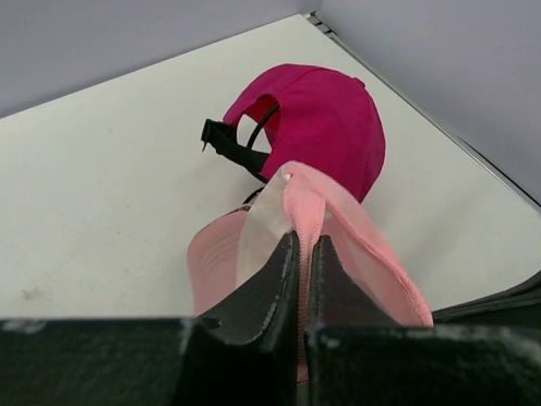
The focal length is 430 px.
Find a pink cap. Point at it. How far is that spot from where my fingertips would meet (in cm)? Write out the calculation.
Where the fingertips would meet: pixel (312, 242), depth ≈ 14.9 cm
Pink cap: pixel (325, 127), depth ≈ 36.4 cm
Forward = object depth − fingertip depth = 36.4 − 14.9 = 21.5 cm
Right of the fingertips ≈ 0.4 cm
Down from the fingertips ≈ -7.3 cm
Straight-line distance = √(forward² + right² + down²) = √(21.5² + 0.4² + (-7.3)²) = 22.7 cm
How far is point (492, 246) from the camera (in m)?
0.626
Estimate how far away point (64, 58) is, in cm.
58.0
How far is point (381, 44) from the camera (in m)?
0.827
